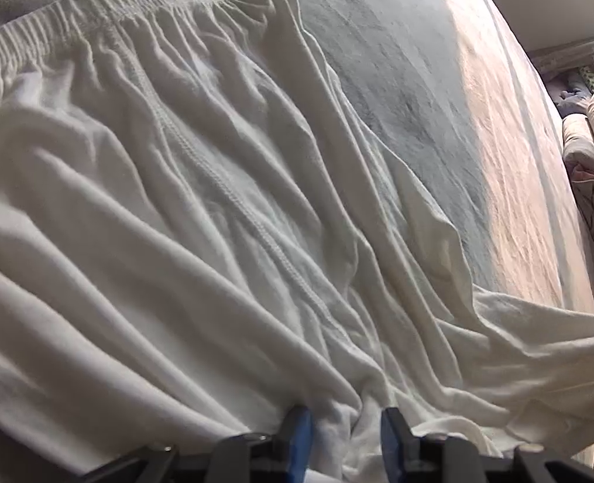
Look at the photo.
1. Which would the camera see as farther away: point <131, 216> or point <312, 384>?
point <312, 384>
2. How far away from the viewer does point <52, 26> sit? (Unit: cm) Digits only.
12.6
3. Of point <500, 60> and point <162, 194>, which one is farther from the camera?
point <500, 60>
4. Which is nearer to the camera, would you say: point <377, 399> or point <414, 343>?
point <377, 399>
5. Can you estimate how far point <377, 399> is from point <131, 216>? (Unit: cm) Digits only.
11.9
